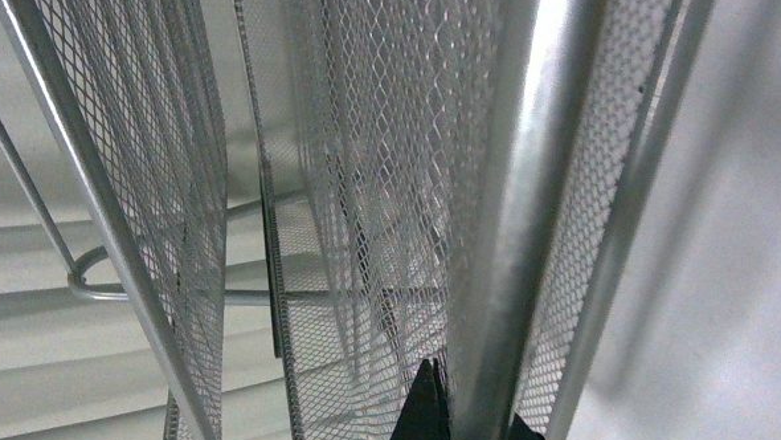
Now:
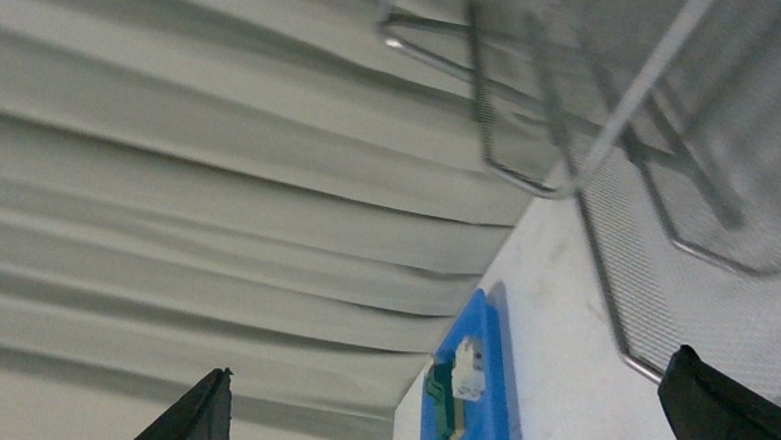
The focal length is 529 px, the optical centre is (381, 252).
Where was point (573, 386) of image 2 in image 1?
out of view
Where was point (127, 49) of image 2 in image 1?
out of view
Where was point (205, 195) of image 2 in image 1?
out of view
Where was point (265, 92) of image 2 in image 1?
[39, 346]
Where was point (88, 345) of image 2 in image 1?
out of view
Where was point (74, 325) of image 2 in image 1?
out of view
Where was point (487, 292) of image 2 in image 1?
hidden
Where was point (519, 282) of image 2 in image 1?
hidden
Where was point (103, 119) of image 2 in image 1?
out of view
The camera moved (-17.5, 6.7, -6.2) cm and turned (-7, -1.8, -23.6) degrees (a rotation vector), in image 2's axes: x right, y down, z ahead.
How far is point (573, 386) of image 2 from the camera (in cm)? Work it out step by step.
Same point in image 1: out of view, so can't triangulate
Estimated depth ~ 51.0 cm
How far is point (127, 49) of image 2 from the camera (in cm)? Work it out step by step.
Same point in image 1: out of view, so can't triangulate
Estimated depth ~ 51.5 cm
